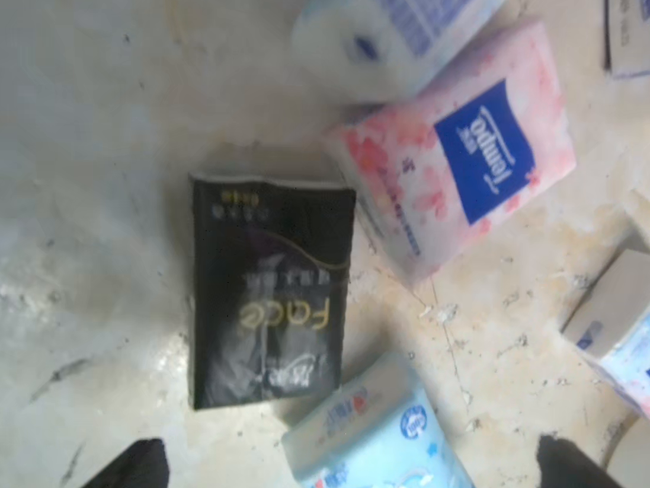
Give me the range from the camera to the light blue packet located at (381, 485). Roughly is fine. -> 14 centimetres.
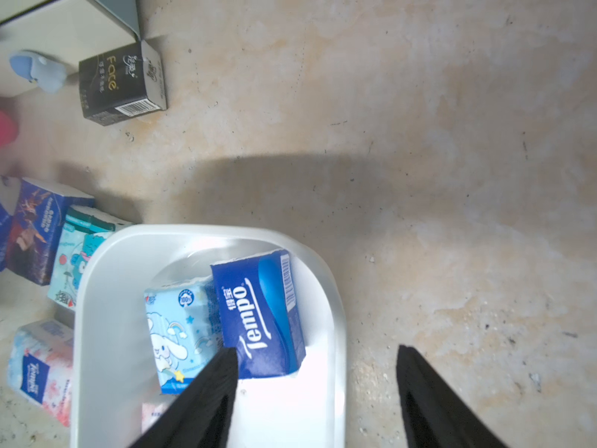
Give me the range from the camera to the spot at (171, 388). Roughly is fine. -> 18 centimetres.
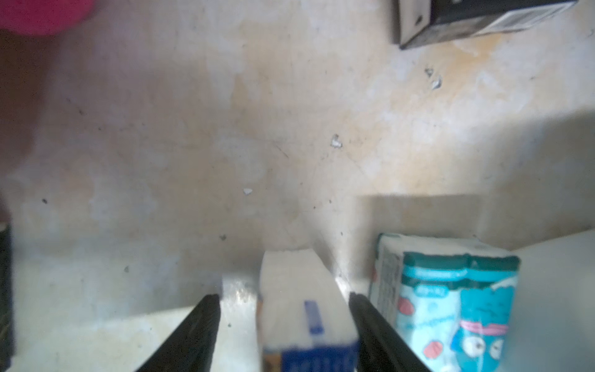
Give me the range from the camera to the spot at (67, 55). Roughly is fine. -> 8 centimetres.
